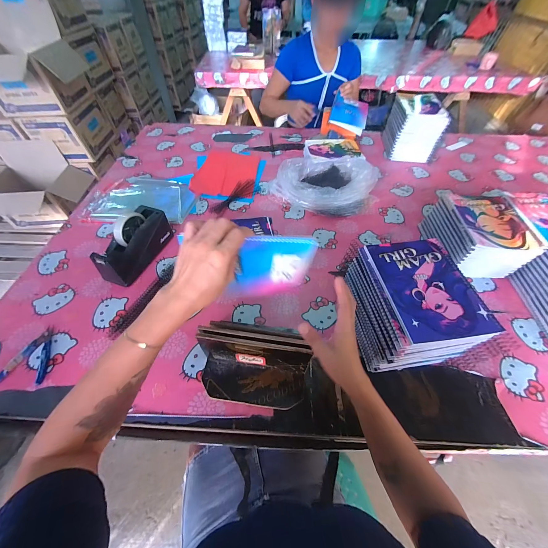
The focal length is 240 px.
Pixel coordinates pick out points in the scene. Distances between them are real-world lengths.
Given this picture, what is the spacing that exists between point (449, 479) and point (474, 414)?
1.049 metres

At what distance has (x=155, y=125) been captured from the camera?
3.944 feet

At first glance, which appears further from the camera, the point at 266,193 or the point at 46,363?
the point at 266,193

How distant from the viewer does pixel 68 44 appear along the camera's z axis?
1.669m

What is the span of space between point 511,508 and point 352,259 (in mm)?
1487

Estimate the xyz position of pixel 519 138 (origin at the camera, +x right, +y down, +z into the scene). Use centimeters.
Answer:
(114.0, -63.0, 112.7)

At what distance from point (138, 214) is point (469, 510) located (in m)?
1.770

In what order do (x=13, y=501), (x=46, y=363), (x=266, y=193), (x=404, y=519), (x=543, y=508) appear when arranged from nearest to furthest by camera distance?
(x=13, y=501) < (x=404, y=519) < (x=46, y=363) < (x=266, y=193) < (x=543, y=508)

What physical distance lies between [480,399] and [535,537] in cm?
124.5

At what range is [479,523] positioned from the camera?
3.439 ft

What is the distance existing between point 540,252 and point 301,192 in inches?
23.60

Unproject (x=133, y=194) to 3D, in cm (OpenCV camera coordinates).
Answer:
(-48.7, -27.6, 84.2)

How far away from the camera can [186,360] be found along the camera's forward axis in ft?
1.635

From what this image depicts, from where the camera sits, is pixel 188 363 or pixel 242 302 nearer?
pixel 188 363

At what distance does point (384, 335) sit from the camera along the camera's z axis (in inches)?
16.06

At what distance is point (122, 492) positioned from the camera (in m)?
1.060

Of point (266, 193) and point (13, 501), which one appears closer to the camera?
point (13, 501)

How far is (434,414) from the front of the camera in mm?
449

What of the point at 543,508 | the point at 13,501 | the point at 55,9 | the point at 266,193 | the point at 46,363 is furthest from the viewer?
the point at 55,9

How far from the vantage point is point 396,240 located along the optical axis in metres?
0.729

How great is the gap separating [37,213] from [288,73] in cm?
189.3

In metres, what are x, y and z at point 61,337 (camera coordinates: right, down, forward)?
(-0.460, 0.138, 0.524)

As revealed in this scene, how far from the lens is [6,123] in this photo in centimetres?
172.5
